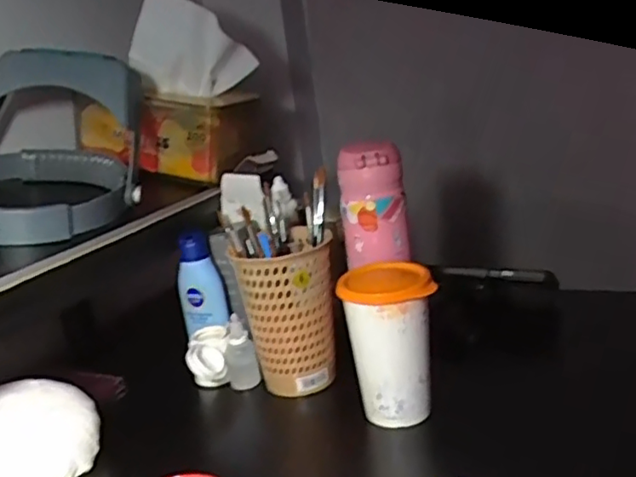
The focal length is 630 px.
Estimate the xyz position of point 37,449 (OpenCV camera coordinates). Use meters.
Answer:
(-0.232, 0.174, 0.516)

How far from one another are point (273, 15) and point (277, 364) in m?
0.710

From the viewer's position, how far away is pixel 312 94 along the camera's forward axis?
4.075 feet

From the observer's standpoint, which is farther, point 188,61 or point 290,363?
point 188,61

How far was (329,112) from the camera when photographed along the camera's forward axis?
1238 mm

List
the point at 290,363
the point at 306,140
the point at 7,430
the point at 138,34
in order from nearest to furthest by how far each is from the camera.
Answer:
the point at 7,430 → the point at 290,363 → the point at 138,34 → the point at 306,140

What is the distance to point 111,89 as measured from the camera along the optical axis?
0.647 meters

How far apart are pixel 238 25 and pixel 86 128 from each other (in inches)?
18.77

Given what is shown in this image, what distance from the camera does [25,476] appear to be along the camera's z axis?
50.3 centimetres

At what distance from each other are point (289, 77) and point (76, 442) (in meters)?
0.777

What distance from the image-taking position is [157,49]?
74.6 cm

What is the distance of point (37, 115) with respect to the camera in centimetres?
80.0

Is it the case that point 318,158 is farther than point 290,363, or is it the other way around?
point 318,158

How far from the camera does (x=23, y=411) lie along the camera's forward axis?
539 millimetres

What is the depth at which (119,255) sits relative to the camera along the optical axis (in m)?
0.762

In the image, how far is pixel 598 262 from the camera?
3.356 feet

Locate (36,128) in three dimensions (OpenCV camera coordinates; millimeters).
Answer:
(-362, -142, 804)

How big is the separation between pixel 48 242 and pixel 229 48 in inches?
12.45

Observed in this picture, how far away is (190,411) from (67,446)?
284mm

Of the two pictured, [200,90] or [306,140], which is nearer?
[200,90]

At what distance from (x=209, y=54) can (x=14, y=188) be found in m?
0.269

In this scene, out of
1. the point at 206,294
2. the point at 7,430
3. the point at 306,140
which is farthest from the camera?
the point at 306,140

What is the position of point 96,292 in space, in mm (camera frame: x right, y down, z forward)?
(-273, 67, 774)
